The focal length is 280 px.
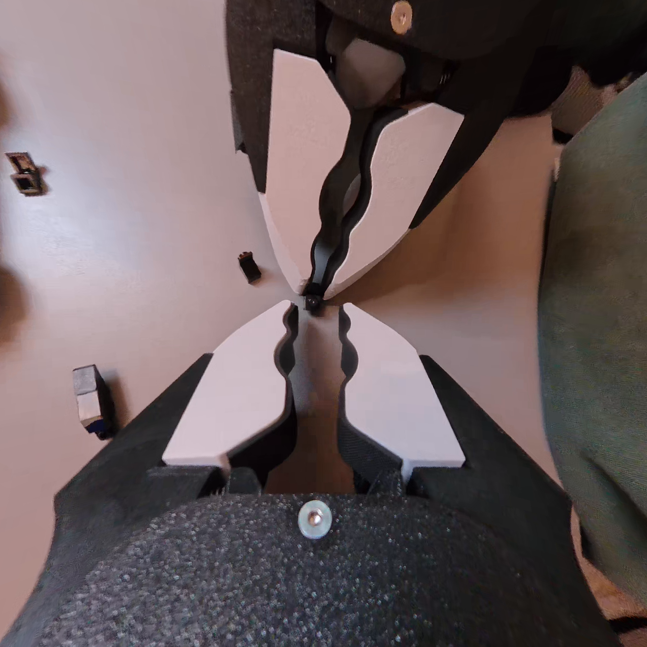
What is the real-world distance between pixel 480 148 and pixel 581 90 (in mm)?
251

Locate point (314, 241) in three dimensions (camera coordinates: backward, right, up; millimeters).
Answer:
(-122, -4, 36)

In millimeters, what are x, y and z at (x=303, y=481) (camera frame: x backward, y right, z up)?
(-144, -11, -82)

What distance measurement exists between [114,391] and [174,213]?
95 millimetres

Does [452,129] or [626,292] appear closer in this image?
[452,129]

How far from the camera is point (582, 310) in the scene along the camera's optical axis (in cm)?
17.1

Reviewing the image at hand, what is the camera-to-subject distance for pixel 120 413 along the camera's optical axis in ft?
0.424

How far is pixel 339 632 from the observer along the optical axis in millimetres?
37

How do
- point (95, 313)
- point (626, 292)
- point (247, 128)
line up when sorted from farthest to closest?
1. point (626, 292)
2. point (95, 313)
3. point (247, 128)

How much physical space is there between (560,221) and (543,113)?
0.098m

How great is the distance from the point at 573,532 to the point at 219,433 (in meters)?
0.235

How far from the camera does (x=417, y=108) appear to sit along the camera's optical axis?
0.095m

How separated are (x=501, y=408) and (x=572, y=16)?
0.249 meters

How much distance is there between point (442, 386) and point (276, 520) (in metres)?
0.057

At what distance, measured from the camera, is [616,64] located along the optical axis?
0.698ft

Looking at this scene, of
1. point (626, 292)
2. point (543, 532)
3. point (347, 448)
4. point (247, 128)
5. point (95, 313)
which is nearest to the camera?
point (543, 532)

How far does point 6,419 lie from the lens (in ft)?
0.389

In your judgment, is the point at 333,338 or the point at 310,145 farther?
the point at 333,338

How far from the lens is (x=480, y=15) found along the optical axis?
78mm

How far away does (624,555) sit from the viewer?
0.548ft

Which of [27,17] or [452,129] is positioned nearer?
[452,129]

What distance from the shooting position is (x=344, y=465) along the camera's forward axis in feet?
0.493

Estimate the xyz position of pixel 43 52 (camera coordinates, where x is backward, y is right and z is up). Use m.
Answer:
(-0.144, -0.145, 0.139)
